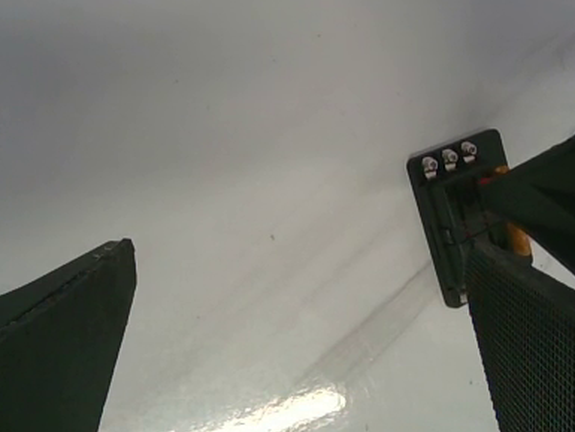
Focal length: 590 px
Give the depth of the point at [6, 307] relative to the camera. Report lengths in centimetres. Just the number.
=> 10.6
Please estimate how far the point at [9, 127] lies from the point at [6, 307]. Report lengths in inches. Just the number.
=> 5.5
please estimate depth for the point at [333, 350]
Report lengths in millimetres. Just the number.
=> 288
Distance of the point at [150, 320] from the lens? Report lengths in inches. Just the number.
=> 9.7
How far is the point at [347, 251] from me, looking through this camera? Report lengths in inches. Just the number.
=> 11.5
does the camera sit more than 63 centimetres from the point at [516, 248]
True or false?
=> False
